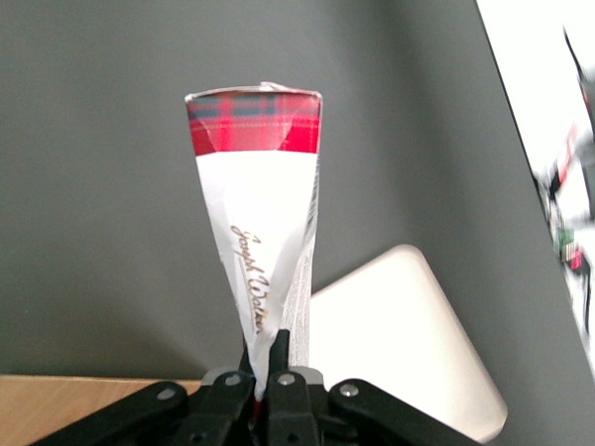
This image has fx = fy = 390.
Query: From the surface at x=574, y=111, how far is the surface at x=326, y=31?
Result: about 389 mm
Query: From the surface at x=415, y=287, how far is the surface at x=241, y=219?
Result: about 543 mm
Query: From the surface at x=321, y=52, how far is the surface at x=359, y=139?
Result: about 134 mm
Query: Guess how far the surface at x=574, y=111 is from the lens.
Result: about 576 mm
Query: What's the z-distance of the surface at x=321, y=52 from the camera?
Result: about 543 mm
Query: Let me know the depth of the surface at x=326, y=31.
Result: about 539 mm
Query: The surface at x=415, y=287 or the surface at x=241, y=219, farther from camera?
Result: the surface at x=415, y=287
